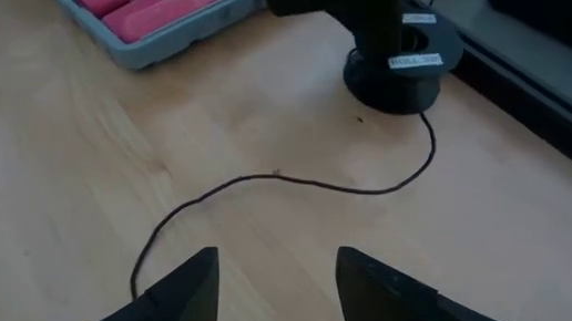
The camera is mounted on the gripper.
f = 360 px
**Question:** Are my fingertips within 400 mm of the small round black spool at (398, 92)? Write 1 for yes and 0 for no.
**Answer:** 1

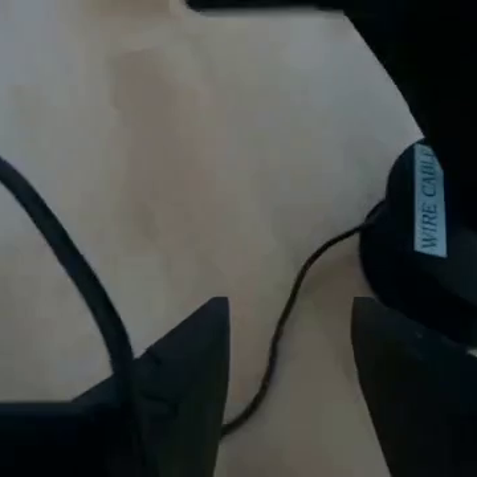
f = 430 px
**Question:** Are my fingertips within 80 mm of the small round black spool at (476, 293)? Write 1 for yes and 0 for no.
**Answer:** 1

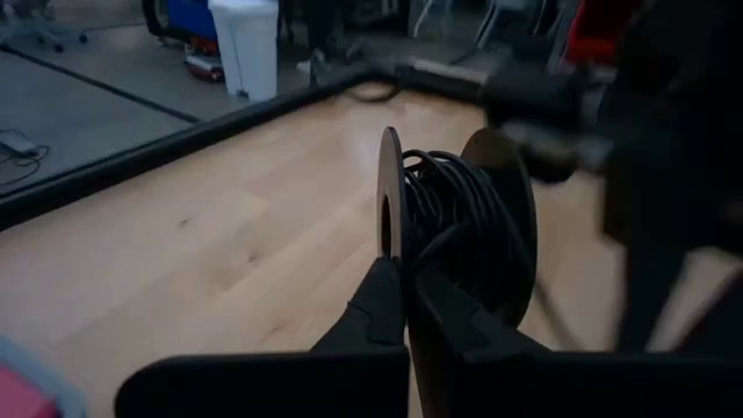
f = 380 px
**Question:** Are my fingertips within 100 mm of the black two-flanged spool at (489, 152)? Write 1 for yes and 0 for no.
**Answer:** 1

